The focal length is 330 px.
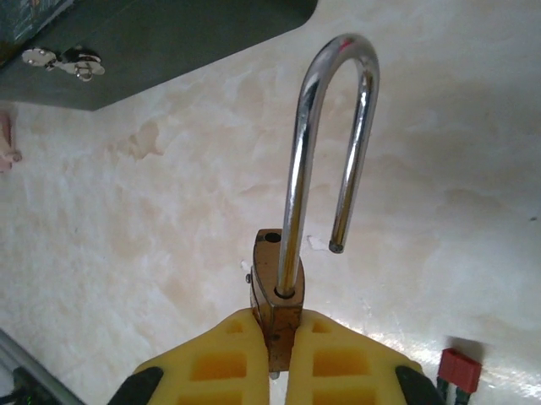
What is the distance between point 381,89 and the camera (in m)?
0.143

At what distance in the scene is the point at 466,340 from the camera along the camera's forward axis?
131 millimetres

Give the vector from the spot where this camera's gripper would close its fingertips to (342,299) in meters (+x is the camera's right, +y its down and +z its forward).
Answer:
(0.035, 0.011, 0.070)

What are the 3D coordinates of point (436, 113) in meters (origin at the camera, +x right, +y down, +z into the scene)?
(0.066, -0.037, 0.131)

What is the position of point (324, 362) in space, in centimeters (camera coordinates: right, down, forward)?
(1.2, 3.4, 7.2)

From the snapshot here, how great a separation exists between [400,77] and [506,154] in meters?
0.051

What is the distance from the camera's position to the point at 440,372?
5.16 inches

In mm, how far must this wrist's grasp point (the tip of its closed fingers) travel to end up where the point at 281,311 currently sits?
17

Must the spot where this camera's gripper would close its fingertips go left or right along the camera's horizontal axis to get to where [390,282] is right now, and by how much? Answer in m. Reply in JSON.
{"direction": "right", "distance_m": 0.053}

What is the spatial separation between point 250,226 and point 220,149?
2.02 inches

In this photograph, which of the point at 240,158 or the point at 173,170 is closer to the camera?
the point at 240,158

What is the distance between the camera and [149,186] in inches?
10.01

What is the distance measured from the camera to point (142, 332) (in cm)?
28.0

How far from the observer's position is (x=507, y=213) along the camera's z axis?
0.120 metres

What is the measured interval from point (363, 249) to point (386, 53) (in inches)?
3.41

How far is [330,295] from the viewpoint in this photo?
168 millimetres

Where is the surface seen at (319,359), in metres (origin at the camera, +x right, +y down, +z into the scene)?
(0.010, 0.033, 0.071)

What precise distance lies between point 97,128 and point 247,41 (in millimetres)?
185

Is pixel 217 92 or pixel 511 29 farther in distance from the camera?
pixel 217 92

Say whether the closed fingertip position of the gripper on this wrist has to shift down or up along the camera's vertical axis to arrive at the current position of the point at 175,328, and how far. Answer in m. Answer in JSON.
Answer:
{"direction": "down", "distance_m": 0.058}

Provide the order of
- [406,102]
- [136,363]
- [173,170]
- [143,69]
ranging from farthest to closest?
1. [136,363]
2. [173,170]
3. [143,69]
4. [406,102]

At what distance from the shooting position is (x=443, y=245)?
13.4 cm

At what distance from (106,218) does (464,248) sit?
281mm

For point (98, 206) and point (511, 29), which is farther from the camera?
point (98, 206)

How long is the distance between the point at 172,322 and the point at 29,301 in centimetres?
32.8

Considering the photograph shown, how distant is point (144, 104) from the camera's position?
0.817ft

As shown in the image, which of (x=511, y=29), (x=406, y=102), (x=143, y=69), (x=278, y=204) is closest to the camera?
(x=511, y=29)
